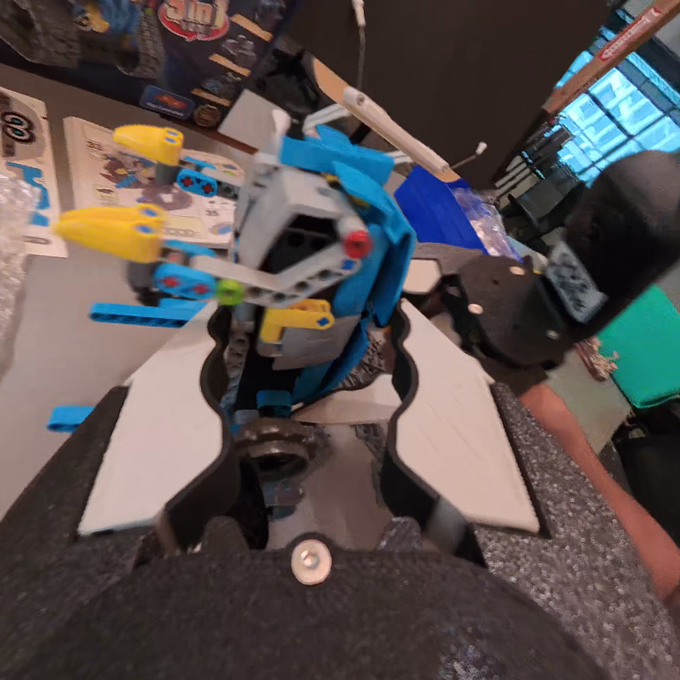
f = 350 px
Of the open instruction booklet at 109,171 and the spot at pixel 632,265, which lies nearer to the camera? Use a full sentence.
Of the open instruction booklet at 109,171 and the spot at pixel 632,265, the shallower in depth is the spot at pixel 632,265.
What distance is the dark toothed wheel at 275,442 from the camera at? Use a full sentence.
The distance between the lens and the dark toothed wheel at 275,442 is 136 millimetres.
Estimate the true distance between the dark toothed wheel at 275,442 and the open instruction booklet at 109,171. Use a full sentence.
The real-world distance between the dark toothed wheel at 275,442 and the open instruction booklet at 109,171 is approximately 302 millimetres.
What's the depth to the spot at pixel 207,406? Use a full sentence.
Seen from the camera, the spot at pixel 207,406 lies at a depth of 81 millimetres.
The spot at pixel 360,303 or the spot at pixel 53,100: which one is nearer the camera? Use a full sentence.
Comparing how far the spot at pixel 360,303 and the spot at pixel 53,100 are from the camera, the nearer is the spot at pixel 360,303.
Find the distance between the spot at pixel 431,432 and the camera. Use a full sentence.
From where the picture was taken, the spot at pixel 431,432 is about 79 millimetres away.
Compute the depth of the spot at pixel 661,362 in camera coordinates. Use a full sentence.
Looking through the camera, the spot at pixel 661,362 is about 1260 millimetres away.
depth of the spot at pixel 552,22
Use a full sentence.
The camera is separated from the spot at pixel 552,22 by 509 millimetres.
